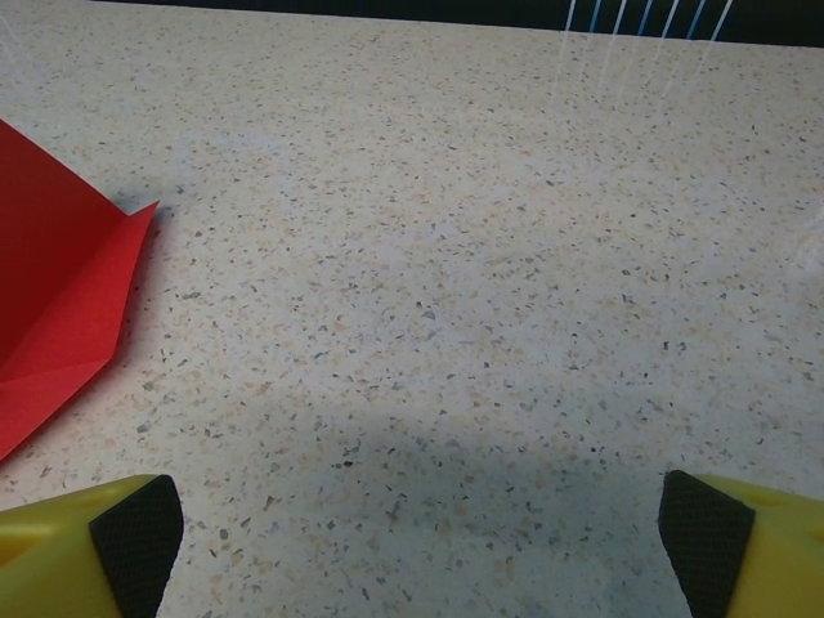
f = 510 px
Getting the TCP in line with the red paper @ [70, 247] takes 148 millimetres to the left and 4 millimetres up.
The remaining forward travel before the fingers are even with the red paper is 134 millimetres.
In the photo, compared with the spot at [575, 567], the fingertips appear higher.
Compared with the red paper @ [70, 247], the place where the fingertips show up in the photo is lower.
